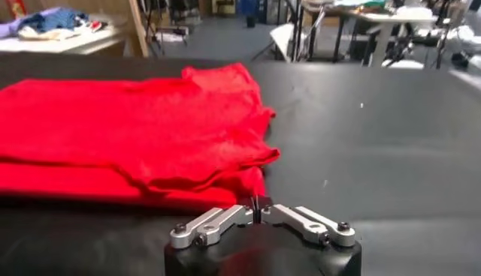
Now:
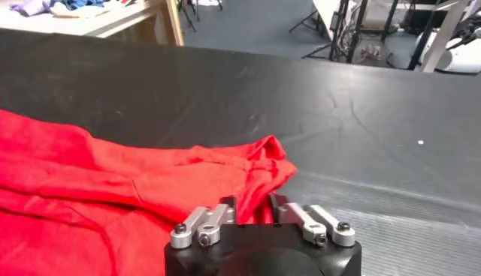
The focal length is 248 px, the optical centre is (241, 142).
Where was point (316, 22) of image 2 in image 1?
[274, 52]
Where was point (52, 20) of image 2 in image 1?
[18, 42]
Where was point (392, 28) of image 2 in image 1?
[340, 55]
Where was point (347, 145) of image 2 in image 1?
[305, 112]
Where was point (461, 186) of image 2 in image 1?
[393, 130]
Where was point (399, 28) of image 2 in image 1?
[346, 55]
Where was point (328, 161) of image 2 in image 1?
[290, 123]
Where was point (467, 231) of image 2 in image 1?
[399, 155]
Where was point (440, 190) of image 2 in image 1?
[378, 134]
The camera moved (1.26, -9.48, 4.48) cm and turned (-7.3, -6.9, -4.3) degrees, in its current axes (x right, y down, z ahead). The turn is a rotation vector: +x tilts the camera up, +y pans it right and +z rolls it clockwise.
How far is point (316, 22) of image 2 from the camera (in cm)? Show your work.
In image 1: (274, 52)
Lens distortion: small
With the camera's turn undone = (274, 52) rotated by (7.3, 6.9, 4.3) degrees = (316, 16)
Shift in y = 16 − 22 = -6 px, too small to triangulate
Depth ≈ 336.7 cm
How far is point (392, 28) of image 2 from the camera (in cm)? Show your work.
In image 1: (340, 55)
Lens distortion: small
With the camera's turn undone = (340, 55) rotated by (7.3, 6.9, 4.3) degrees = (392, 21)
Shift in y = 21 − 28 = -7 px, too small to triangulate
Depth ≈ 311.0 cm
